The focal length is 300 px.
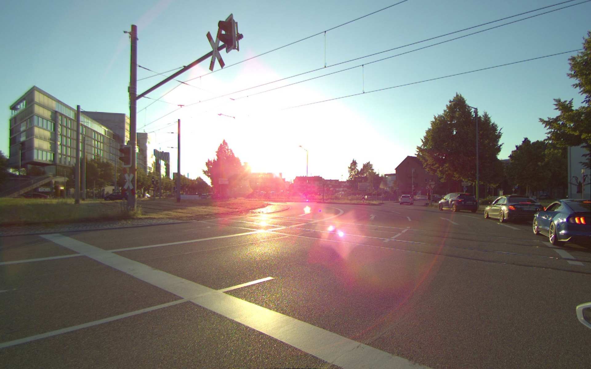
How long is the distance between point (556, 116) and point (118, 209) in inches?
853

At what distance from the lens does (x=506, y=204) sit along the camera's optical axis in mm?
15323

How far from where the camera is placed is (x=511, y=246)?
8.09 m

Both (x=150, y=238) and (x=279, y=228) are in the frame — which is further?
(x=279, y=228)

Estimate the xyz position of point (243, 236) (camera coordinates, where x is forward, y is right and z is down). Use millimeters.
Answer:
(8795, -1559, 1400)

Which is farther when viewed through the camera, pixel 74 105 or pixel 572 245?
pixel 74 105

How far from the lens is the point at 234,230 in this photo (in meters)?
10.2

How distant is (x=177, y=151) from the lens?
3265cm

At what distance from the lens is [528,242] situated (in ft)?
28.9

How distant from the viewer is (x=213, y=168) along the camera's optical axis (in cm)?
7470

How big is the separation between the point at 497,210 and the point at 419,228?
807 centimetres

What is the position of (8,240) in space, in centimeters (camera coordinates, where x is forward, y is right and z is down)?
(795, -758, 135)

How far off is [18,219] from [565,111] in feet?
80.0

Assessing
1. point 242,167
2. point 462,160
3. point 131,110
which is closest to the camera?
point 131,110

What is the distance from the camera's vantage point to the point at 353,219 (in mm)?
14498

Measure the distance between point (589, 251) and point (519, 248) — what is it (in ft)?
5.03

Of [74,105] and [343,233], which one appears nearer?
[343,233]

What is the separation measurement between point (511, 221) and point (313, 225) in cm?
1023

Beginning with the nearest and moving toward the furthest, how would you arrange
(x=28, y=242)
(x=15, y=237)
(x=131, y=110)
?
(x=28, y=242) → (x=15, y=237) → (x=131, y=110)

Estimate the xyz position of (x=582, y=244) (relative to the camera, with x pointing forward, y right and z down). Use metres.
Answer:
(8.61, 8.09, 1.57)

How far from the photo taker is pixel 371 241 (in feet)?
28.3

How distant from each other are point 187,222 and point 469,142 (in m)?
30.4

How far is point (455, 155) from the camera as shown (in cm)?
3203
